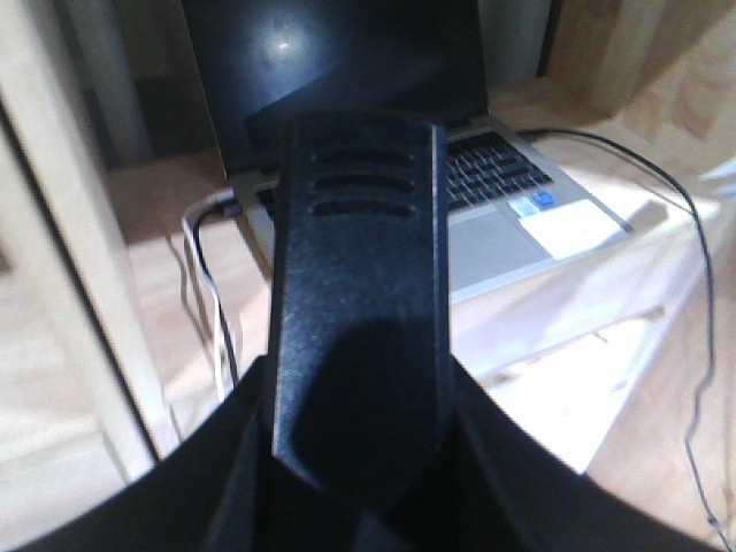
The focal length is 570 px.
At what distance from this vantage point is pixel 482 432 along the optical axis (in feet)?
0.29

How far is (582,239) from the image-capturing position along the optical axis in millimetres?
496

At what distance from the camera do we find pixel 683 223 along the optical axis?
0.55 metres

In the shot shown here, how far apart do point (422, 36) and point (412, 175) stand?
52.8cm

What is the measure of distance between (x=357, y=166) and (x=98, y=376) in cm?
29.6

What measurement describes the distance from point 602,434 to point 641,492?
14.9 cm

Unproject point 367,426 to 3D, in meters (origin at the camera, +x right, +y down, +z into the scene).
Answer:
(0.002, 0.029, 0.092)

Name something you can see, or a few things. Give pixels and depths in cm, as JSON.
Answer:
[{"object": "black stapler", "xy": [358, 265], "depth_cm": 9.9}]

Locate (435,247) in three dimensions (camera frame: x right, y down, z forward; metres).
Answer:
(0.015, -0.001, 0.100)

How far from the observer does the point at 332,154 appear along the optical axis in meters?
0.10

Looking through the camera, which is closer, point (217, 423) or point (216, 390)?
point (217, 423)

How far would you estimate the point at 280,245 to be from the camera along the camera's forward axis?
3.96 inches

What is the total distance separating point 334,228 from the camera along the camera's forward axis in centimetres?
10.0

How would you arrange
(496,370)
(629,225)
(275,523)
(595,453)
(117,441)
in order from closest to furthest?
(275,523)
(117,441)
(629,225)
(496,370)
(595,453)

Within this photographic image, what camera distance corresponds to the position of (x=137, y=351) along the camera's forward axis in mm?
349

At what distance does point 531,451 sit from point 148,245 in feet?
1.52

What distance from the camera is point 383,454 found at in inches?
3.60

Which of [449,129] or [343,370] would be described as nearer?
[343,370]
